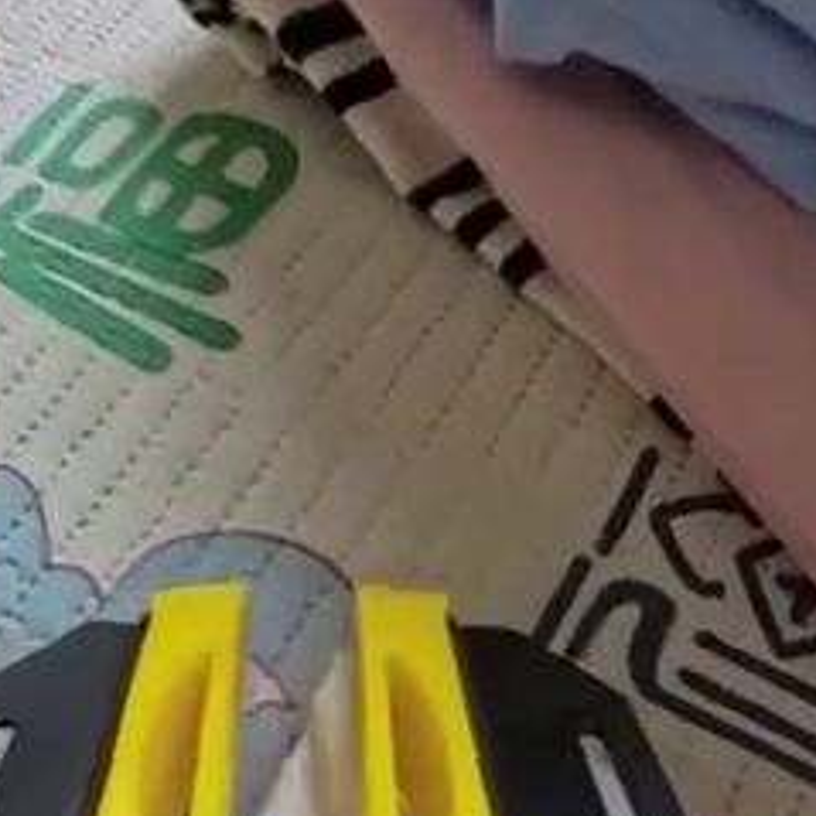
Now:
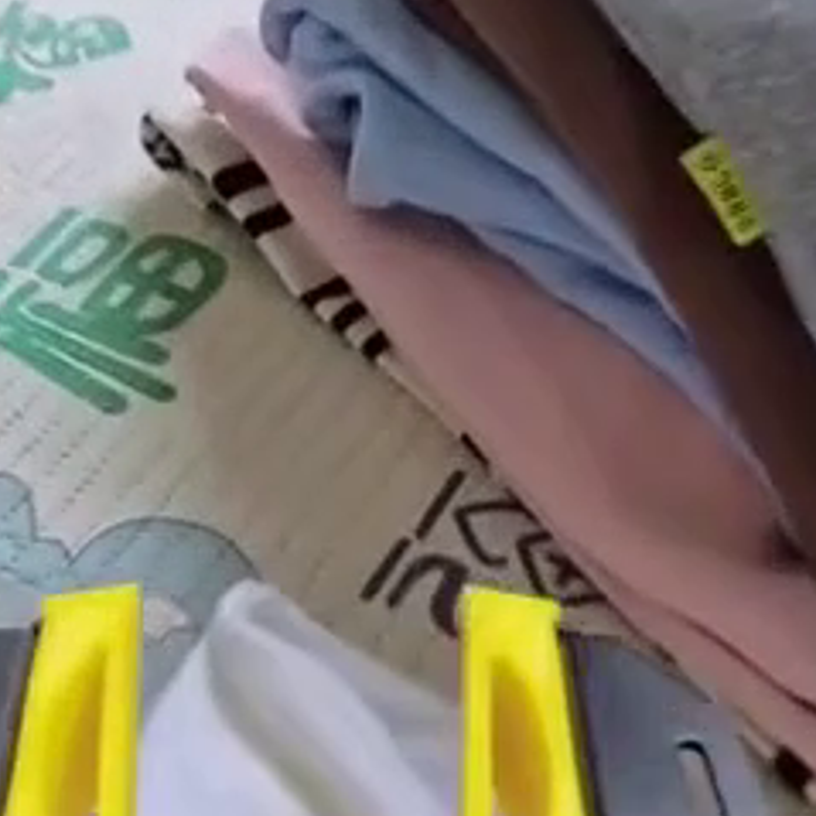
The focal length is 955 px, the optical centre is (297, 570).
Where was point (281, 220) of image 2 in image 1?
[381, 86]
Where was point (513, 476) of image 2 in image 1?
[731, 461]
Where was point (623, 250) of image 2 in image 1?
out of view
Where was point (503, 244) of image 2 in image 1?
[724, 123]
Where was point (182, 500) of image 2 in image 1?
[260, 500]
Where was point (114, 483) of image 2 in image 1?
[159, 476]
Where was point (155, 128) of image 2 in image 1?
out of view
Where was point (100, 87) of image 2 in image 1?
out of view
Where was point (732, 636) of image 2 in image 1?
out of view
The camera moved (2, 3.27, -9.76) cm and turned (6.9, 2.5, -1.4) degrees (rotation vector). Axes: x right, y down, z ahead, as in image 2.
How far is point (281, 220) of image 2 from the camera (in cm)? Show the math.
In image 1: (381, 86)
Lens distortion: too large to triangulate
Depth by eye ≈ 35.2 cm
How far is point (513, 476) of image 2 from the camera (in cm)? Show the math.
In image 1: (731, 461)
Lens distortion: too large to triangulate
Depth by eye ≈ 29.1 cm
